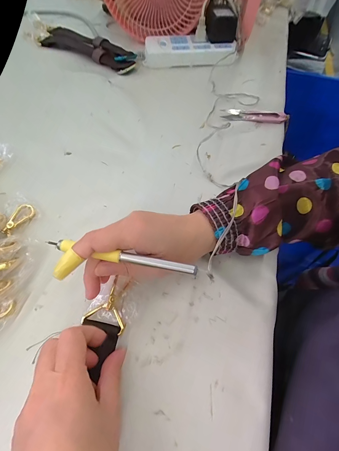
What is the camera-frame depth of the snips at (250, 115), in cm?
40.7
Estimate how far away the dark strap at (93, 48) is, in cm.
51.6
